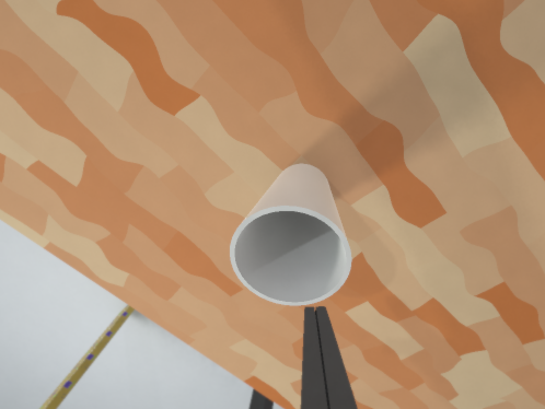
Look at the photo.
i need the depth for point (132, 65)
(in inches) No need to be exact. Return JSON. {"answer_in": 9}
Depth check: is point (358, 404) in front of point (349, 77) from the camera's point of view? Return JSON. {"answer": false}
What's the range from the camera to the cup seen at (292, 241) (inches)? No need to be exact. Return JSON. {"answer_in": 9}
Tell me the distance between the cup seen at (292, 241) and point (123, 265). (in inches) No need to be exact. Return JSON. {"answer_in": 9}
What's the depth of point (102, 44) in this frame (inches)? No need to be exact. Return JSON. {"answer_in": 9}
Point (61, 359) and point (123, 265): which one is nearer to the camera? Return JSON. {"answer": "point (123, 265)"}
